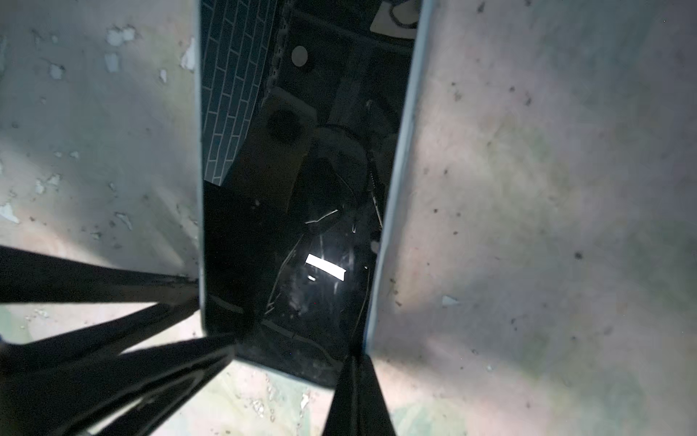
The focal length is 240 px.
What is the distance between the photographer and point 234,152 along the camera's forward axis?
3.72 inches

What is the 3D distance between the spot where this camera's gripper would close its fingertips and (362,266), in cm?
3.7

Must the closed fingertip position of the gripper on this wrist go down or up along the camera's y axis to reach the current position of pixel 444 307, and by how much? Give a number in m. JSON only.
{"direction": "up", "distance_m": 0.021}

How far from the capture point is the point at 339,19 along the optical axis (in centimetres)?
8.1

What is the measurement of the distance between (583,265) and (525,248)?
0.064ft

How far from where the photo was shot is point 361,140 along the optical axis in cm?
8.7

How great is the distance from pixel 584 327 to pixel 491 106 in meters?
0.08

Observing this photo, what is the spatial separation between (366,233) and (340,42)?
0.06m

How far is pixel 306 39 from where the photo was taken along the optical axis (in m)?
0.08

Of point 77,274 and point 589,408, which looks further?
point 589,408

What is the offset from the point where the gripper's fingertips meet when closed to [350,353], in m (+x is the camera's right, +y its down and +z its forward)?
(-0.001, -0.002, 0.008)

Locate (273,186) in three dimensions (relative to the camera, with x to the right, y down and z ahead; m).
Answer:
(-0.031, -0.015, 0.095)

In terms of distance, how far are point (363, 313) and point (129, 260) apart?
0.12 m

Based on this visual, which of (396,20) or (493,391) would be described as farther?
(493,391)

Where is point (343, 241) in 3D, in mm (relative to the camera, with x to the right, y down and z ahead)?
(-4, 5, 95)

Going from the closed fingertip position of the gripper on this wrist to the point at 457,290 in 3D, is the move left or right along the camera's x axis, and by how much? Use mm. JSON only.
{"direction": "right", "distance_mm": 41}

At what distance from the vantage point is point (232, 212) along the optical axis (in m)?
0.10

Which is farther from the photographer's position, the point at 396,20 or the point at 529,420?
the point at 529,420

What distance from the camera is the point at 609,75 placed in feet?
0.24

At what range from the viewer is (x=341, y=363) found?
4.08 inches

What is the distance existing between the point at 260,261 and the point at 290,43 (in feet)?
0.25

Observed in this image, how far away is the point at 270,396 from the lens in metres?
0.12

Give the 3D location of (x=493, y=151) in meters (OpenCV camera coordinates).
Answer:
(0.046, -0.024, 0.082)

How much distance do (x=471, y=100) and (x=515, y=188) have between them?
0.102ft

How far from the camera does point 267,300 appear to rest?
0.341 ft
